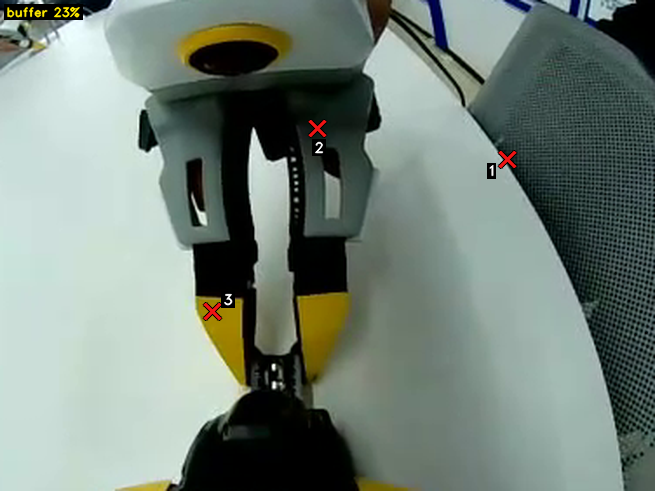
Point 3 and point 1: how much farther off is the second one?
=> 0.199 m
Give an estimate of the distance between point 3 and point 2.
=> 0.085 m
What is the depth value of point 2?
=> 0.134 m
